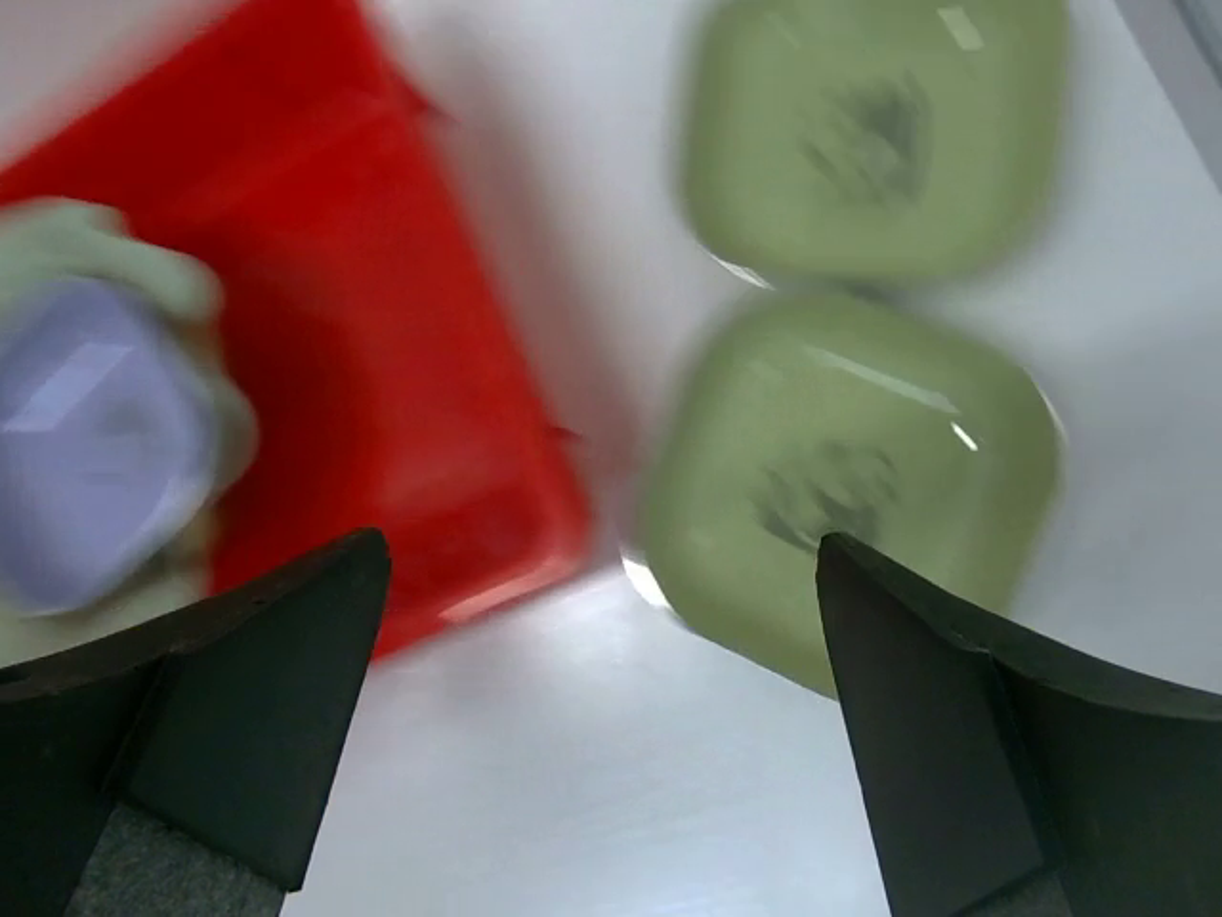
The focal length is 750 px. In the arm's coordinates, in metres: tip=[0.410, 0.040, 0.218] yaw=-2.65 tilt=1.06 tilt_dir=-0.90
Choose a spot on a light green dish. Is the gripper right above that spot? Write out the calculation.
Light green dish: pixel (837, 411)
Going straight down, the gripper lands at: (751, 561)
Gap right in the picture ≈ 0.038 m
Gap up in the picture ≈ 0.065 m
Picture right, in the arm's axes = (cos(yaw), sin(yaw)) = (cos(-2.65), sin(-2.65)) = (-0.882, -0.472)
Picture up, in the arm's axes = (-sin(yaw), cos(yaw)) = (0.472, -0.882)
Move = gap right · picture right + gap up · picture up = 0.038 · (-0.882, -0.472) + 0.065 · (0.472, -0.882) = (-0.003, -0.075) m
New position = tip + move = (0.410, 0.040) + (-0.003, -0.075) = (0.407, -0.035) m
Length of the move = √((-0.003)² + (-0.075)²) = 0.075 m
Lined up (within 0.02 m)? 0.075 ≥ 0.02, so no
